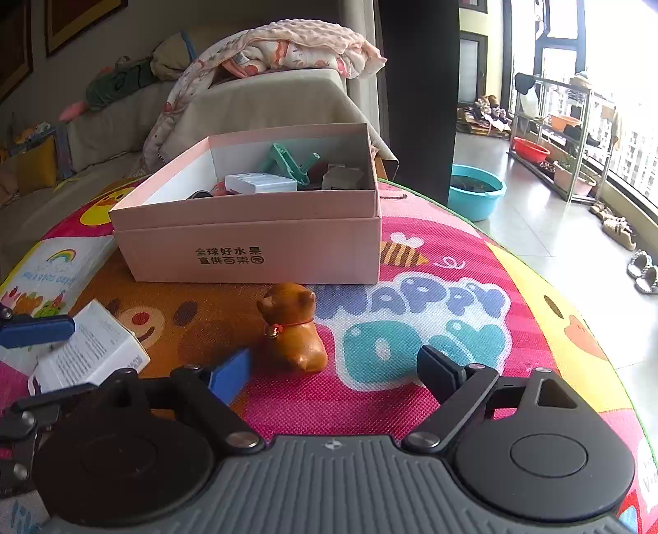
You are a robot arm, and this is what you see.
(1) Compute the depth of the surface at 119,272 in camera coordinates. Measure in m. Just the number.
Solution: 0.239
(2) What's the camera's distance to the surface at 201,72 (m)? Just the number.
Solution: 0.414
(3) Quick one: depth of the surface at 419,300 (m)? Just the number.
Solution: 0.195
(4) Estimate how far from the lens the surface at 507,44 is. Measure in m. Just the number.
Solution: 2.304
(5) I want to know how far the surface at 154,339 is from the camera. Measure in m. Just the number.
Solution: 0.178
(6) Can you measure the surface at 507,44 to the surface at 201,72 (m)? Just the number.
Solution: 3.717
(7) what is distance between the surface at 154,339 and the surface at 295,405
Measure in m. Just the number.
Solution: 0.109
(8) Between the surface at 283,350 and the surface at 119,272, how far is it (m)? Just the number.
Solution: 0.205
